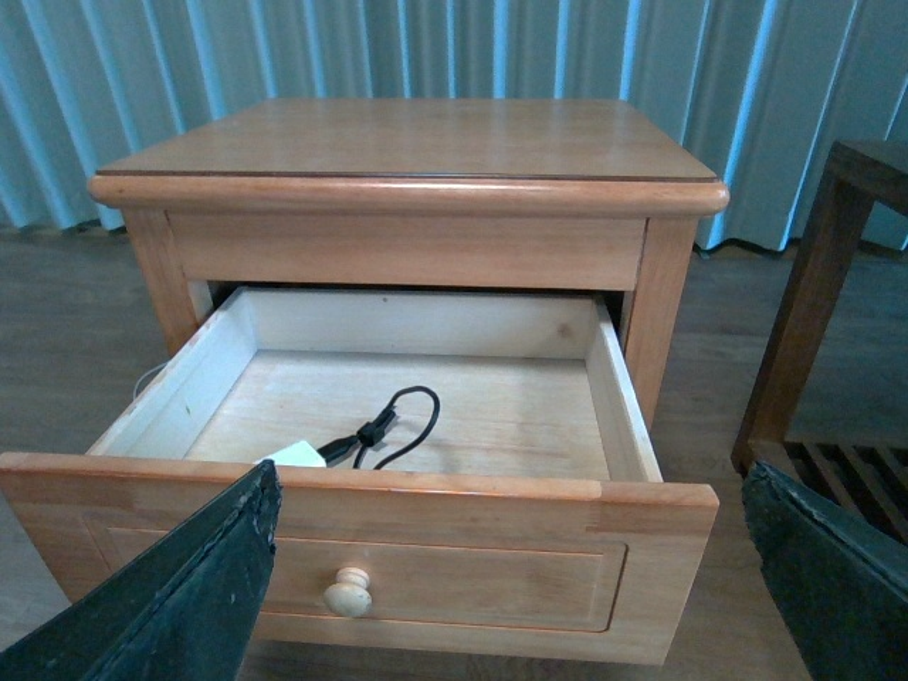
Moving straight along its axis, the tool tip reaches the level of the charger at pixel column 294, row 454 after 24 centimeters.
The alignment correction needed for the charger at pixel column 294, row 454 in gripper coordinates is 13 centimeters left and 21 centimeters down.
